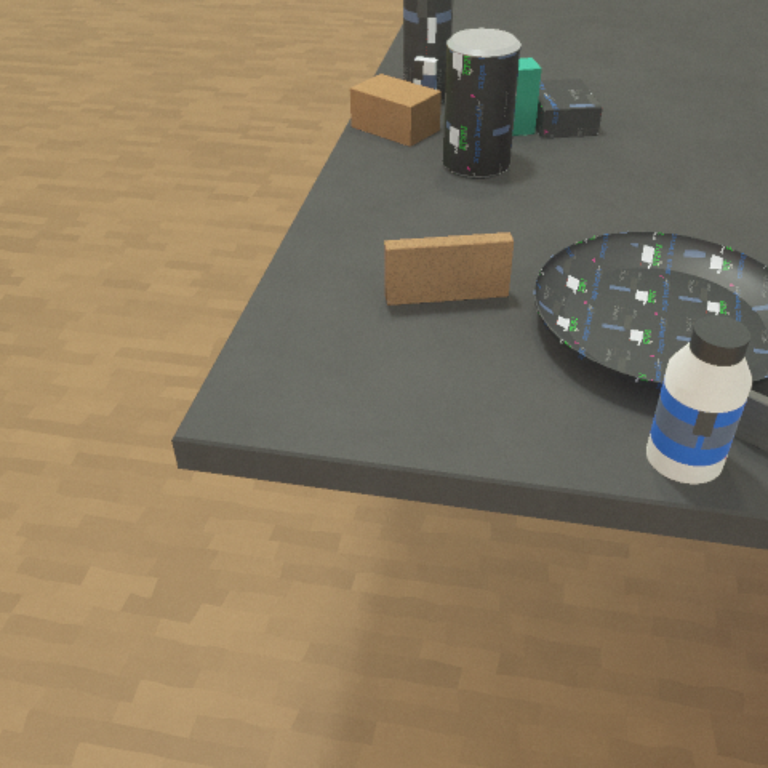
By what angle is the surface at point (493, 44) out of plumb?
88 degrees
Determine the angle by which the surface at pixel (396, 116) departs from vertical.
0 degrees
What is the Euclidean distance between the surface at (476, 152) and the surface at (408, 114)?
0.10 metres
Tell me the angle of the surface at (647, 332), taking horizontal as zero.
0 degrees
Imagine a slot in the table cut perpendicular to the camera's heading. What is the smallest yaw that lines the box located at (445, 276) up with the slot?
6 degrees
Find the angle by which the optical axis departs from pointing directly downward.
50 degrees
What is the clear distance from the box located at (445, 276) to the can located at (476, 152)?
0.18 metres
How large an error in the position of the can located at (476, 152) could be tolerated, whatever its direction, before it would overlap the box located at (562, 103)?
0.06 metres
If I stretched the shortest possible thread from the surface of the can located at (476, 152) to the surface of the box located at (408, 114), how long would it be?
0.04 metres
